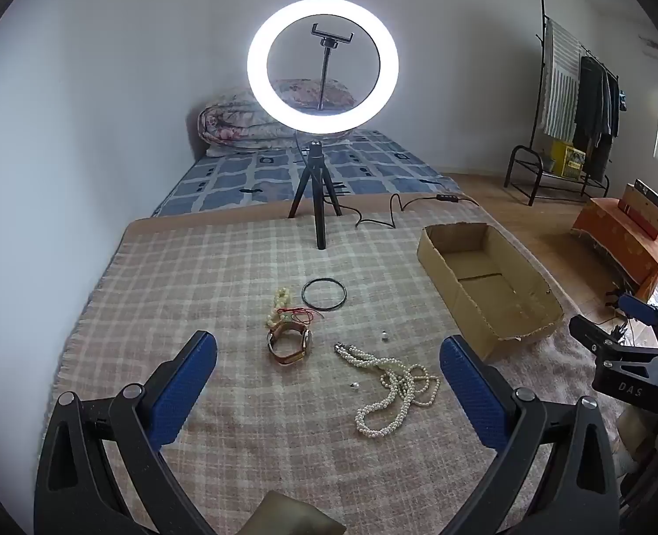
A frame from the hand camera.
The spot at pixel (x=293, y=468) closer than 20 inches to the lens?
Yep
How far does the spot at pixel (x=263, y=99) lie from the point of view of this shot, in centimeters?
Somewhere near 37.5 centimeters.
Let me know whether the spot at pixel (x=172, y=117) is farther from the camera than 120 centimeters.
Nope
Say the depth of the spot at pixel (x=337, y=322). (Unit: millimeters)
That's 377 millimeters.
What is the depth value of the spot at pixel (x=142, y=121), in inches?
That's 22.3 inches.
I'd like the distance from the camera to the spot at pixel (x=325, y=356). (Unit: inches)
Somewhere near 13.2 inches.
